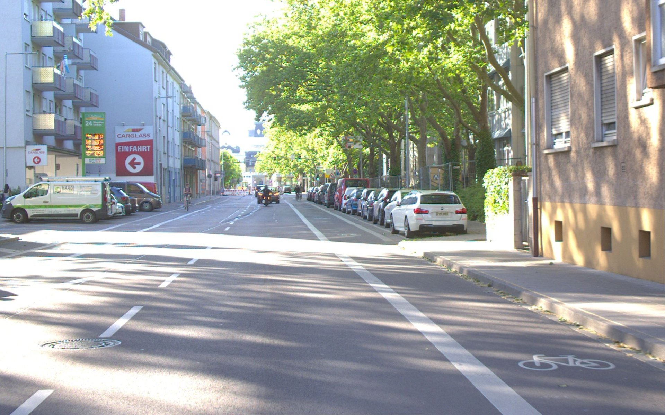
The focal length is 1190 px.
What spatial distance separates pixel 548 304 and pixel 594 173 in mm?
5456

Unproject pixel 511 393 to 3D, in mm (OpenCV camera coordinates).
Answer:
(1308, 1362, 8557)

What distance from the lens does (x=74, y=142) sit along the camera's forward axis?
79.7 meters

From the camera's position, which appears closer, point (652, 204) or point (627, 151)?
point (652, 204)

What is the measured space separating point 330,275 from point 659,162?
5.84 meters

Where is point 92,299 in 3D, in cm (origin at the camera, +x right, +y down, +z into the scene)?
(-305, 122, 1520)

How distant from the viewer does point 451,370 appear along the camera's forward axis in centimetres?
962

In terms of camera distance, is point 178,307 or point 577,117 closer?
point 178,307

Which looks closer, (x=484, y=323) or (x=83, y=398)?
(x=83, y=398)

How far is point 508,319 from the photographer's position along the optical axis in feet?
43.1

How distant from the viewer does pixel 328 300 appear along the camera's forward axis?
1540cm

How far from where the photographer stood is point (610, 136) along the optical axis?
62.2 feet

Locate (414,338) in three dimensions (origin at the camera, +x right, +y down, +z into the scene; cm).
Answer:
(81, 130, 1149)

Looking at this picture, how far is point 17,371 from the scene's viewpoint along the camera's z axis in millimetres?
9521

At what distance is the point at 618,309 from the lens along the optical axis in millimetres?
12984

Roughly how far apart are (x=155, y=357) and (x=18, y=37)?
62657mm

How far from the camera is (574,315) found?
44.0ft

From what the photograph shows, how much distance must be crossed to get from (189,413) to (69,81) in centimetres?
6741

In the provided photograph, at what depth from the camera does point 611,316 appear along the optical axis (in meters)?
12.4

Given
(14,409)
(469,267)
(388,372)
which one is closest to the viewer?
(14,409)

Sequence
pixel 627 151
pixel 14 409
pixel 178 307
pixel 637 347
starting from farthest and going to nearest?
1. pixel 627 151
2. pixel 178 307
3. pixel 637 347
4. pixel 14 409

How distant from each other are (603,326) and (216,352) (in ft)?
13.8

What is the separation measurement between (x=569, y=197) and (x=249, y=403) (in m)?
14.1
